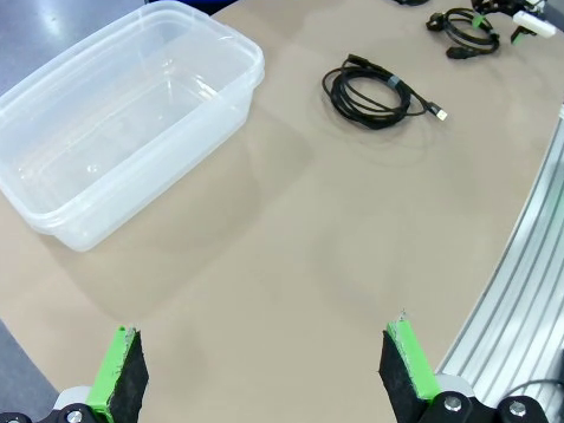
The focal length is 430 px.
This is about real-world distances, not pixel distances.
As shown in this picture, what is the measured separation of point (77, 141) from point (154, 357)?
310mm

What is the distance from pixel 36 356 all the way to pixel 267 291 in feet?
0.895

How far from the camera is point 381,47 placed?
2.265 feet

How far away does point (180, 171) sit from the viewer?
0.509 meters

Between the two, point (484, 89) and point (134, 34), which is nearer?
point (134, 34)

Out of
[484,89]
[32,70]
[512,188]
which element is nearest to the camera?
[512,188]

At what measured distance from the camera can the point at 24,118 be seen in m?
0.466

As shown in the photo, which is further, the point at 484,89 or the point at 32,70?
the point at 32,70

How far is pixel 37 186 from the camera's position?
1.618 ft

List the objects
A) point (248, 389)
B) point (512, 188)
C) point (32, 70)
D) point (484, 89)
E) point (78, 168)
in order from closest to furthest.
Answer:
point (248, 389) → point (78, 168) → point (512, 188) → point (484, 89) → point (32, 70)

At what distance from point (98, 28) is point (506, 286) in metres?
2.199

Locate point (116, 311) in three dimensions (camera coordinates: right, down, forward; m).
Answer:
(-0.180, 0.109, 0.436)

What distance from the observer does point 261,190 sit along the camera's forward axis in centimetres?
52.7

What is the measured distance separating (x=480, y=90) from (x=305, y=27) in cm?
32.1

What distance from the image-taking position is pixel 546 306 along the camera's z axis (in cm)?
64.3

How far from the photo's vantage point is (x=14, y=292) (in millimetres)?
431

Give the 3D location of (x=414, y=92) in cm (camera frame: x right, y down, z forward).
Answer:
(20.4, -18.3, 62.2)

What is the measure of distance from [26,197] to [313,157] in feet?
1.223

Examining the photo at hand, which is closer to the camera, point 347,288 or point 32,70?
point 347,288

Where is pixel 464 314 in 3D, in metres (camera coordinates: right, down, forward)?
(0.219, 0.122, 0.472)

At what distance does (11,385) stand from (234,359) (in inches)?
45.67

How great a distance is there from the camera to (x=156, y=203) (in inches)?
19.87

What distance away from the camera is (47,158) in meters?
0.513
